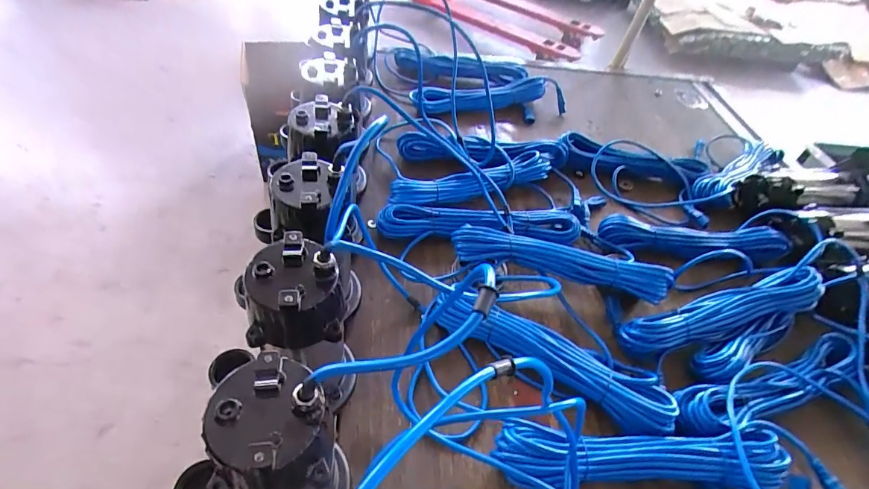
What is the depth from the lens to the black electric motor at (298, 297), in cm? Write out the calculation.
Edges: (291, 231), (291, 349)
Physical span across the view ~ 11.3 cm
Apparent span = 349 - 231 = 118 px
Focal length ~ 440 px
Distance = focal length * physical span / apparent span = 440 * 11.3 / 118 = 42.1 cm
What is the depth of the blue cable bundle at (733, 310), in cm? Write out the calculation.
Edges: (622, 346), (822, 281)
Physical span across the view ~ 32.6 cm
Apparent span = sqrt((822 - 622)**2 + (346 - 281)**2) = 210 px
Distance = focal length * physical span / apparent span = 440 * 32.6 / 210 = 68.3 cm
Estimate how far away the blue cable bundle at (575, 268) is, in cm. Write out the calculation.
Edges: (450, 241), (671, 286)
Physical span across the view ~ 35.9 cm
Apparent span = sqrt((671 - 450)**2 + (286 - 241)**2) = 226 px
Distance = focal length * physical span / apparent span = 440 * 35.9 / 226 = 69.9 cm
